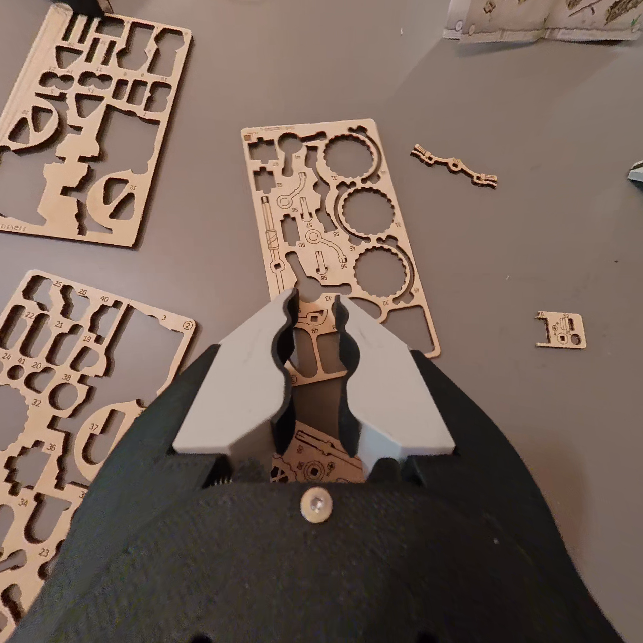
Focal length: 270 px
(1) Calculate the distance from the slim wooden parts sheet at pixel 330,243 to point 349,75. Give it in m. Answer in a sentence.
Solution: The straight-line distance between the slim wooden parts sheet at pixel 330,243 and point 349,75 is 0.136 meters.
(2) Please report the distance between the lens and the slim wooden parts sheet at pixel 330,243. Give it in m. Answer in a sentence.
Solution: From where the picture was taken, the slim wooden parts sheet at pixel 330,243 is about 0.164 meters away.
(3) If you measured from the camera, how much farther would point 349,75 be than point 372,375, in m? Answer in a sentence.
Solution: Seen from the camera, point 349,75 lies further off than point 372,375 by about 0.113 meters.
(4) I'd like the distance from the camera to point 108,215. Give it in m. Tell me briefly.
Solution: Looking through the camera, point 108,215 is about 0.152 meters away.
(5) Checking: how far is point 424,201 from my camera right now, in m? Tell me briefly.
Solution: Measured from the camera, point 424,201 is 0.180 meters away.
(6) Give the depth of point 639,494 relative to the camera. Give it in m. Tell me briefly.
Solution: The range from the camera to point 639,494 is 0.152 meters.
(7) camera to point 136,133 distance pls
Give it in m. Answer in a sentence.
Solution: From where the picture was taken, point 136,133 is about 0.168 meters away.
